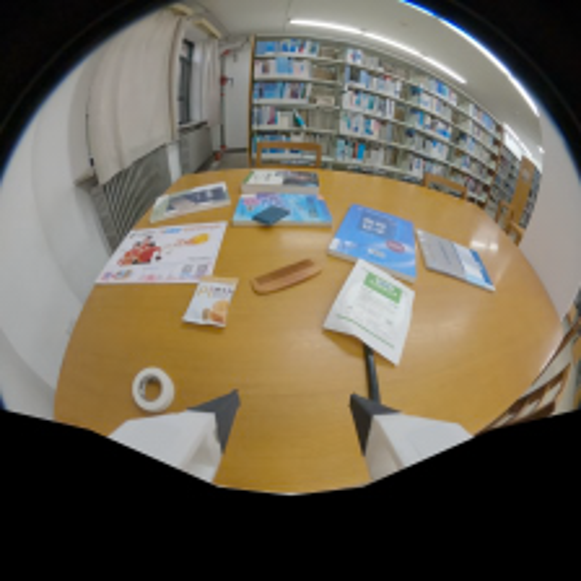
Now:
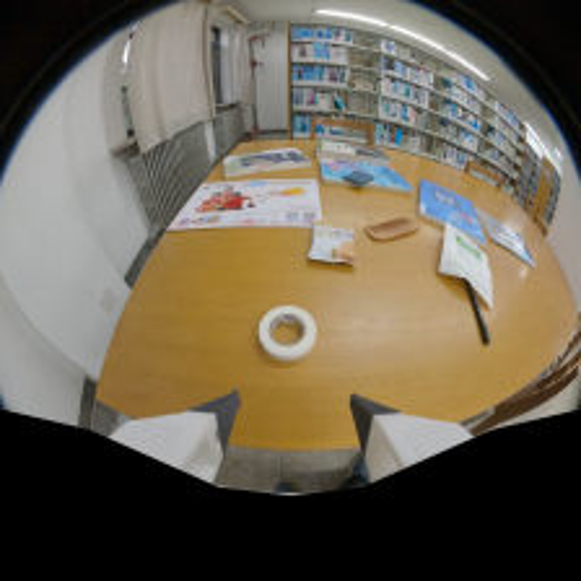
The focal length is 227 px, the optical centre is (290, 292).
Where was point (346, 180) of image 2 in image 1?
[255, 219]
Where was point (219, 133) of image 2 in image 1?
[184, 155]
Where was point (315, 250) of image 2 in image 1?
[189, 311]
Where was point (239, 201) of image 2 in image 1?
[151, 252]
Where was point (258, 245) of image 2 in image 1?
[150, 303]
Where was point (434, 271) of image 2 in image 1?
[320, 326]
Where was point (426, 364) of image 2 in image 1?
[275, 433]
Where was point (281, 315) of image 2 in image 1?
[148, 375]
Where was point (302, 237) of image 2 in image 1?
[187, 294]
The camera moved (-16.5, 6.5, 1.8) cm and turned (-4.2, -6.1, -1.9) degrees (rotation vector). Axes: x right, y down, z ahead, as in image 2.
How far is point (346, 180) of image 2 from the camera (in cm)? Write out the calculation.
In image 1: (255, 219)
Lens distortion: too large to triangulate
Estimated depth ~ 52.0 cm
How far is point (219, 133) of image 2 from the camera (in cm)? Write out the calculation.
In image 1: (184, 155)
Lens distortion: too large to triangulate
Estimated depth ~ 249.5 cm
